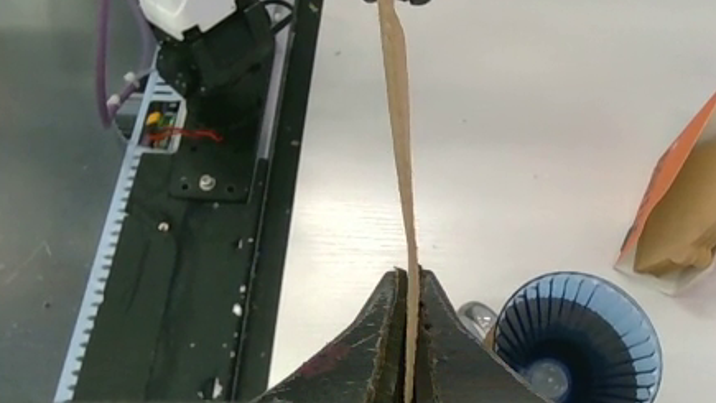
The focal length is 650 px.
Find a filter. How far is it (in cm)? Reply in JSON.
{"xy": [581, 341], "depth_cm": 41.5}
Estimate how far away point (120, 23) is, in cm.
66.6
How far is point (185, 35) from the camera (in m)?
0.471
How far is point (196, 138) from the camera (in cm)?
59.1
